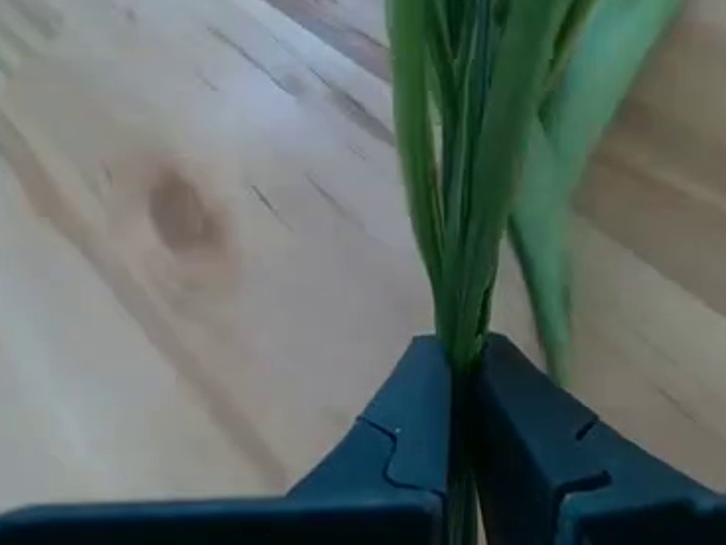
Question: distance camera the spot at pixel (498, 111)
(Unit: centimetres) Leave out the unit.
Answer: 9.7

Question: the spot at pixel (561, 486) vs the spot at pixel (20, 484), which is further away
Answer: spot at pixel (20, 484)

Question: Depth comparison between the spot at pixel (223, 2) and the spot at pixel (723, 449): which is farther?
Answer: spot at pixel (223, 2)

Question: Determine the distance from the spot at pixel (498, 111) to the spot at pixel (723, 449). (Unit: centimetres) Leave out the unit.
Answer: 7.9

Question: How far off is the spot at pixel (277, 72) from the spot at pixel (20, 484)? (Unit: centimetres) Leave out the unit.
Answer: 13.9

Question: Give me the depth of the spot at pixel (531, 447). (Unit: centimetres) Leave out the unit.
Answer: 6.8

